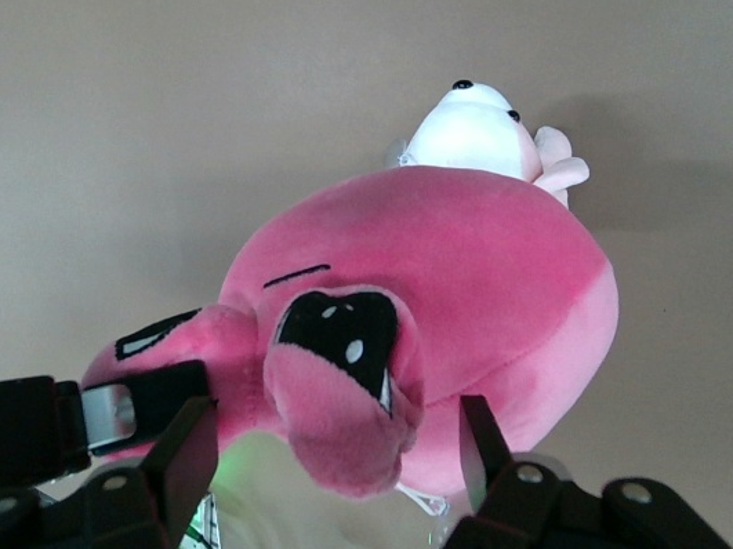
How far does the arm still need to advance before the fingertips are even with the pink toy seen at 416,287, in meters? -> That'd be 0.013 meters.
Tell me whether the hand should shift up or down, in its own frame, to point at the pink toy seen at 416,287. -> Move up.
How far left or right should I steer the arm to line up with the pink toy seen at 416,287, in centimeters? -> Roughly 2.5 centimeters to the right.
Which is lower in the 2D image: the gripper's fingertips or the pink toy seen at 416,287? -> The gripper's fingertips are lower in the 2D image.
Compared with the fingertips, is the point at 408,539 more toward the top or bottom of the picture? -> The point at 408,539 is closer to the bottom edge than the fingertips.
